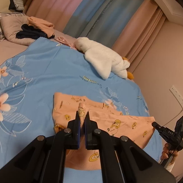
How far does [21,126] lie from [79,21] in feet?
4.604

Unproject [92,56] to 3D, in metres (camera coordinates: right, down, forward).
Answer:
(0.013, -0.260, 0.605)

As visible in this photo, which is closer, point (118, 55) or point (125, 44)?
point (118, 55)

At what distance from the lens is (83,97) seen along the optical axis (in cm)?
39.4

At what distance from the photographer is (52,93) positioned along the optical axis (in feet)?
1.024

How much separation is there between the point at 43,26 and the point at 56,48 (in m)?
0.230

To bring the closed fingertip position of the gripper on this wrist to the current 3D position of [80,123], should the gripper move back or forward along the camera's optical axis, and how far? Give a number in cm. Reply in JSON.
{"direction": "back", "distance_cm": 3.5}

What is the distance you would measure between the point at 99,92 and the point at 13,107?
44.4 cm

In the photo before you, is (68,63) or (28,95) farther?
(68,63)

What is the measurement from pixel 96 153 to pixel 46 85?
308mm

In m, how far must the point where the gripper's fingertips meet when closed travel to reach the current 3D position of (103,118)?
0.062

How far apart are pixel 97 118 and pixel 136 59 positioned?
1738mm

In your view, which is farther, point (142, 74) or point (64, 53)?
point (142, 74)

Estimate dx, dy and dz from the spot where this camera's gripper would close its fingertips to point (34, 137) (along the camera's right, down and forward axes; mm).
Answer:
(-135, 86, 35)

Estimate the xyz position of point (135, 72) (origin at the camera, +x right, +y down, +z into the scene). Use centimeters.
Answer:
(93.0, -38.5, 160.8)

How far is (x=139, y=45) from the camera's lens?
4.130 feet

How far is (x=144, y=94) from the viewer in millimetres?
1307

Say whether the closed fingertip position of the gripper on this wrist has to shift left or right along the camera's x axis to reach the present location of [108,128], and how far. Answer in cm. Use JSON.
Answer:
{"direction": "right", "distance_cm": 5.0}

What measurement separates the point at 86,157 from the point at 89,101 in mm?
298

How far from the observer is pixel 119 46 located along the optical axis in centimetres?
127.6

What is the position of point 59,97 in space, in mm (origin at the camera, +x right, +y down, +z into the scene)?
(-112, 21, 285)

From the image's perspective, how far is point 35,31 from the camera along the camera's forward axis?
1.396 feet

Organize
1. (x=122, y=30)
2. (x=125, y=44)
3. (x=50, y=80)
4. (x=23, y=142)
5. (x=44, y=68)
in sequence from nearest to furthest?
(x=23, y=142), (x=50, y=80), (x=44, y=68), (x=122, y=30), (x=125, y=44)

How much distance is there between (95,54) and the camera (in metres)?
0.612

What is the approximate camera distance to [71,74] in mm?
468

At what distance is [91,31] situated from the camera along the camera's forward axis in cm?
109.9

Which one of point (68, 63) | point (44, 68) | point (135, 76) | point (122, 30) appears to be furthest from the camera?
point (135, 76)
